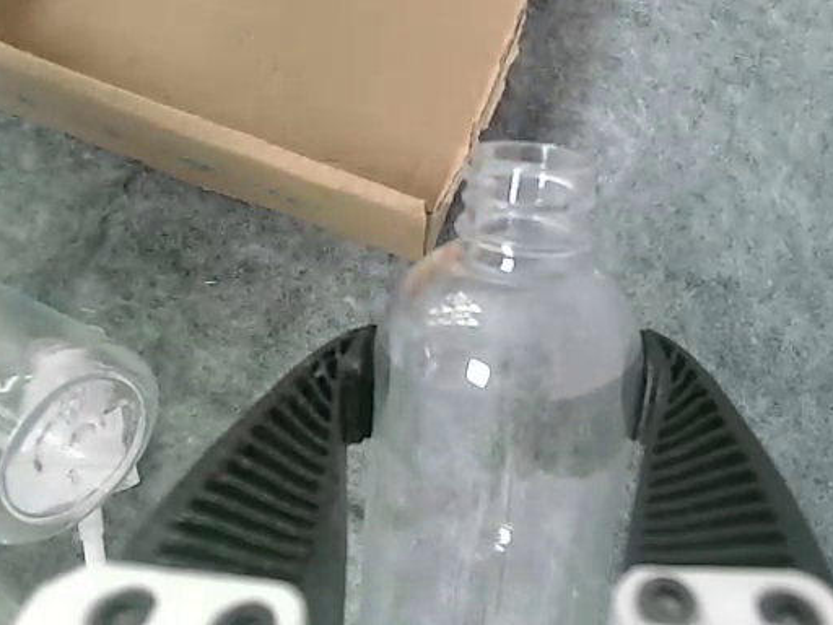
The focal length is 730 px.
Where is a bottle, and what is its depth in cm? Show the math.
Location: (508, 340)
Opposite edges: (376, 378), (624, 398)
Size in the image = √((624 − 376)² + (398 − 378)²) = 249 px
Actual size ≈ 4.1 cm
Depth = focal length × actual size / size in the image = 730 × 4.1 / 249 = 12.0 cm
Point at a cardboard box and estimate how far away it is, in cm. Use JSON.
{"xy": [280, 23], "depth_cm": 22.4}
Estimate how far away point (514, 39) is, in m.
0.177
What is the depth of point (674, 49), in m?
0.232
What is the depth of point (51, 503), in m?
0.144
